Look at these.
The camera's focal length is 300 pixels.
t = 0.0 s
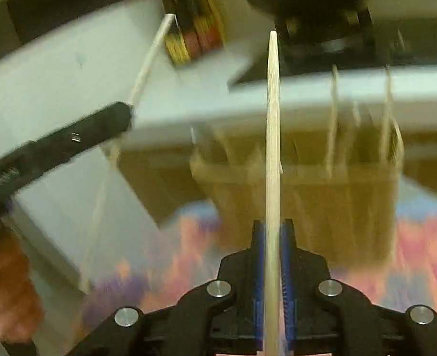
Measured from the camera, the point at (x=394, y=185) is nineteen centimetres away.
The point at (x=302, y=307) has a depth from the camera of eight centimetres.
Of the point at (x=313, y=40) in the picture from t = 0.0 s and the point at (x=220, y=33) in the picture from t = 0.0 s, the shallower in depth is the point at (x=313, y=40) in the picture from t = 0.0 s.
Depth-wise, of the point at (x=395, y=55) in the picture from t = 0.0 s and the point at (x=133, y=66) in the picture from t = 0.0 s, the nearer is the point at (x=395, y=55) in the picture from t = 0.0 s.
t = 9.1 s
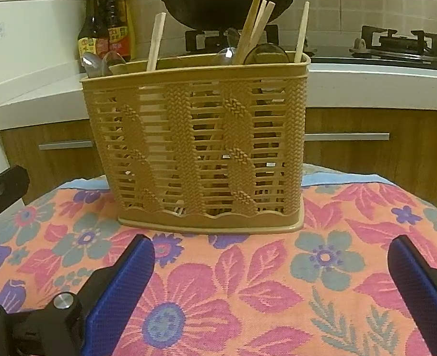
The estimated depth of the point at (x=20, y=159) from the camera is fifty-five centimetres.
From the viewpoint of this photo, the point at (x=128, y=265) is nine centimetres away.
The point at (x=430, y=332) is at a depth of six centimetres.
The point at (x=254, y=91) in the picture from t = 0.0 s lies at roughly forty-eight centimetres from the camera.
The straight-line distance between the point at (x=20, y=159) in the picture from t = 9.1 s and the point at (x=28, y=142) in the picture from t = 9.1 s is seven centimetres.
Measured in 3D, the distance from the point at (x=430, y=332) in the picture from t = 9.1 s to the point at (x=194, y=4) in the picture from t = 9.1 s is sixty-two centimetres.
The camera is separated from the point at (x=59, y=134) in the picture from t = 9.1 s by forty-nine centimetres.
